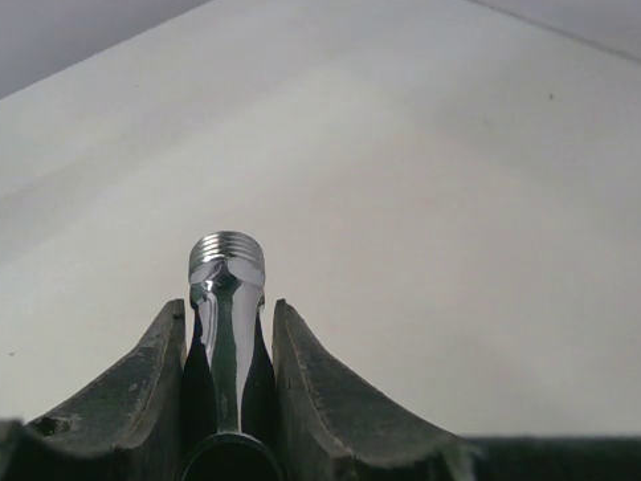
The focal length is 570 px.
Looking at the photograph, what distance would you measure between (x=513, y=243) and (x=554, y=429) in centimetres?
15.3

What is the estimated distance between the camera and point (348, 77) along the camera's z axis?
647 millimetres

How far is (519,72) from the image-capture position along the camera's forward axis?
2.070 feet

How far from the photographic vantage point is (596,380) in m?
0.39

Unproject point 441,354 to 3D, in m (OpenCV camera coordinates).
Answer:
(0.082, 0.079, 0.408)

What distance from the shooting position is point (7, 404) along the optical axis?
390 mm

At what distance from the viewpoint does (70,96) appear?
66.3 centimetres

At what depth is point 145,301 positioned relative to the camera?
0.45m

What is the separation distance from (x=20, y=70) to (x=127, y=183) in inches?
13.34

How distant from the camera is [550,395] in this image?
1.263 feet

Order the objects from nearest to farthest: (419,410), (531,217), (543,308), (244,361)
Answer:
(244,361) → (419,410) → (543,308) → (531,217)

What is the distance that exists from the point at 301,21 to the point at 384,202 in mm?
347

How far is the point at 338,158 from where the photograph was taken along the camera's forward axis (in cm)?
55.4

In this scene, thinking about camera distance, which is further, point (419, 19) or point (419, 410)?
point (419, 19)

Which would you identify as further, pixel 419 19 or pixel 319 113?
pixel 419 19

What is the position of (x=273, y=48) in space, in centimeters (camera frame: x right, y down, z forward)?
(-6.0, -23.5, 70.1)

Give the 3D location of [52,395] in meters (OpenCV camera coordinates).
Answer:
(-0.197, 0.114, 0.394)

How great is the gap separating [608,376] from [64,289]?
41.0 cm

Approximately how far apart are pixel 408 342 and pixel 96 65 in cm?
54.5

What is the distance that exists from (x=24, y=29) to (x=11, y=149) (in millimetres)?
213

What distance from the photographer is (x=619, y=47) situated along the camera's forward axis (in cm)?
65.8

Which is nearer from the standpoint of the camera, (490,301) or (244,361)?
(244,361)

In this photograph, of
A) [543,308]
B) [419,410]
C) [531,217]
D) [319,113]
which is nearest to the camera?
[419,410]
